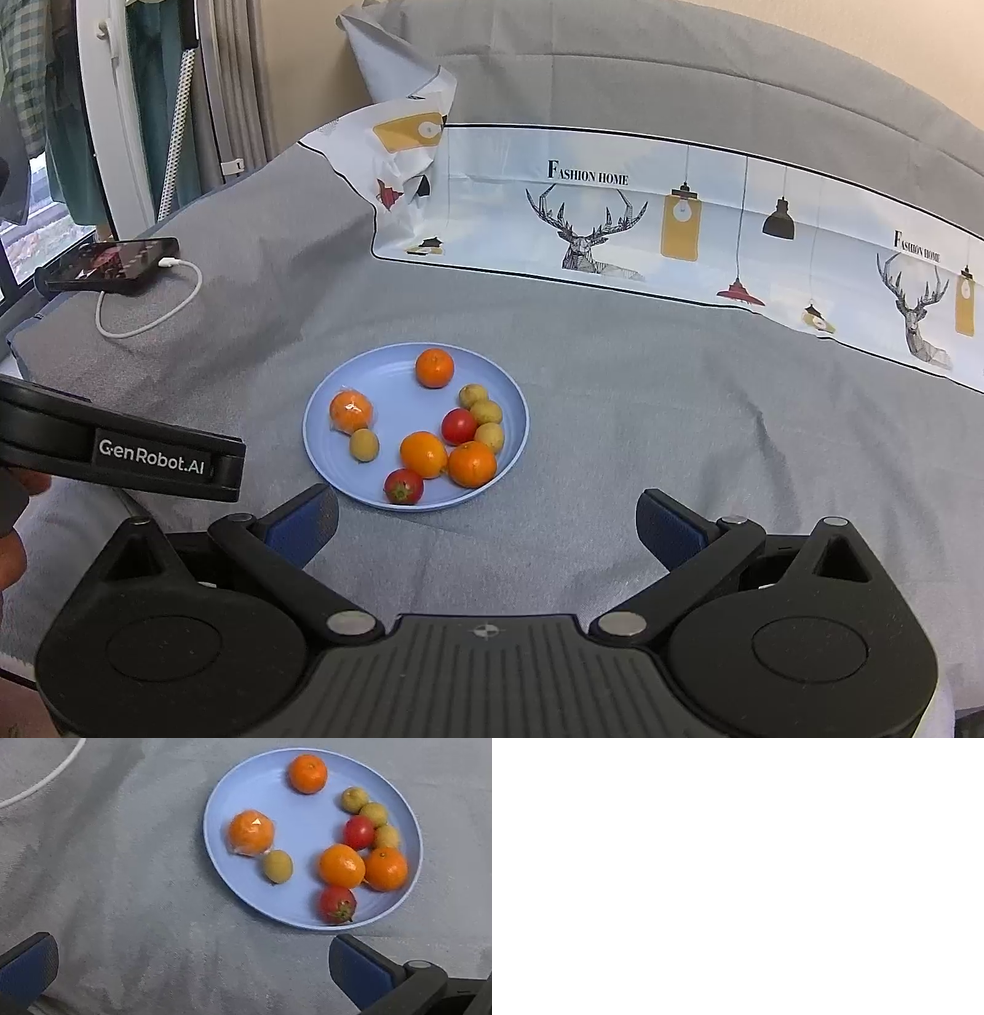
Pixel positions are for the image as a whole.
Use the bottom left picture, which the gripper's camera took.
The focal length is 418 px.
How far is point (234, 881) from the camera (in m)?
0.342
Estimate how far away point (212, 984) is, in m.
0.298
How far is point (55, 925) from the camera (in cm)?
27.5
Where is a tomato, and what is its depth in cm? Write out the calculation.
Pixel: (335, 903)
Edge pixels: (331, 924), (341, 887)
Span in pixels = sqrt((341 - 331)^2 + (924 - 887)^2) = 38 px
True span: about 3.0 cm
Depth = focal length * true span / span in pixels = 418 * 3.0 / 38 = 33.0 cm
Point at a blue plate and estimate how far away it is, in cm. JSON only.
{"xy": [254, 798], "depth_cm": 39.6}
